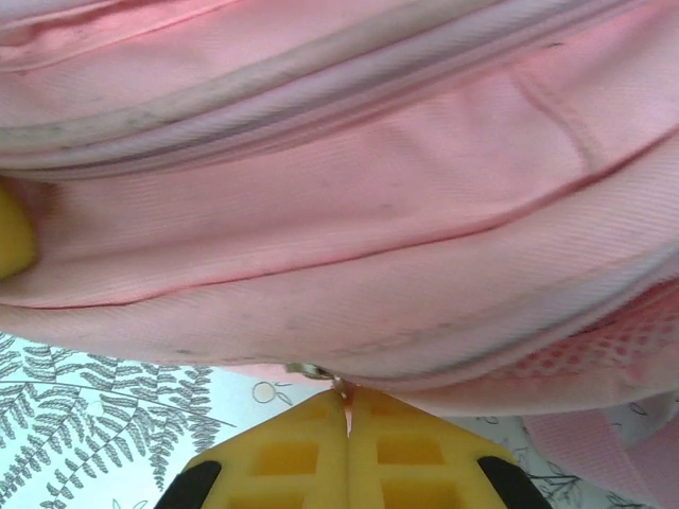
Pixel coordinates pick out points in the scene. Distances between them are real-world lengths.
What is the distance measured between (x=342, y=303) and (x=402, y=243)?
0.68 inches

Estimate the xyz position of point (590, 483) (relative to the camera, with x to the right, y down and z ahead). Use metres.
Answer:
(0.083, 0.077, 0.137)

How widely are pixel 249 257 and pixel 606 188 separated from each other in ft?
0.236

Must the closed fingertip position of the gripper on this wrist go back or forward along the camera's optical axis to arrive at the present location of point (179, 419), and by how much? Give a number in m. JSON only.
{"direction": "forward", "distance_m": 0.064}

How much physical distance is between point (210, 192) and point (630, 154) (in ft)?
0.282

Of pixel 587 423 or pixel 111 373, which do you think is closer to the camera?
pixel 587 423

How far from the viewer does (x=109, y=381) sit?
0.164m

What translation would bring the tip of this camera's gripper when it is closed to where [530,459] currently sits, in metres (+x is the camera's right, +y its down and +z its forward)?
(0.064, 0.035, 0.048)

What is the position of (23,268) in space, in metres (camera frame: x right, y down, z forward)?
(-0.066, 0.003, 0.085)

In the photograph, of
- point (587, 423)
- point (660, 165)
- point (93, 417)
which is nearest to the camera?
point (660, 165)

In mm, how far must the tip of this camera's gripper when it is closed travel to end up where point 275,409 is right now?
70

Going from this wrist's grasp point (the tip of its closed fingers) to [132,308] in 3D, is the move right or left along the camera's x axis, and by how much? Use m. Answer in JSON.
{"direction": "left", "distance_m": 0.044}

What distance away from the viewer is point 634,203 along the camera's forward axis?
0.079m

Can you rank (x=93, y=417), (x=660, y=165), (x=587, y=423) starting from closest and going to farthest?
(x=660, y=165)
(x=587, y=423)
(x=93, y=417)

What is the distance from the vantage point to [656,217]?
7.8cm

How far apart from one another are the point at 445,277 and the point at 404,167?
0.95 inches

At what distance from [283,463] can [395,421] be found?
2.1 cm

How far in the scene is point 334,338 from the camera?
0.084 meters

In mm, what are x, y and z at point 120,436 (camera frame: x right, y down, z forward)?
(-85, 70, 157)

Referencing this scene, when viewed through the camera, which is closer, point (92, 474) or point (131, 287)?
point (131, 287)

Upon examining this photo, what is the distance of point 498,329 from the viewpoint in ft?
0.276

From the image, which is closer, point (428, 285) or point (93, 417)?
point (428, 285)

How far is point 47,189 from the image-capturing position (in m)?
0.088

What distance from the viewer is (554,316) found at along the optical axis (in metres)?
0.083

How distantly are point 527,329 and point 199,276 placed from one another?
68 millimetres

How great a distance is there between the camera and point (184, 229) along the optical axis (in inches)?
3.43

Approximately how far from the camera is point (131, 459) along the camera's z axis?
15.5cm
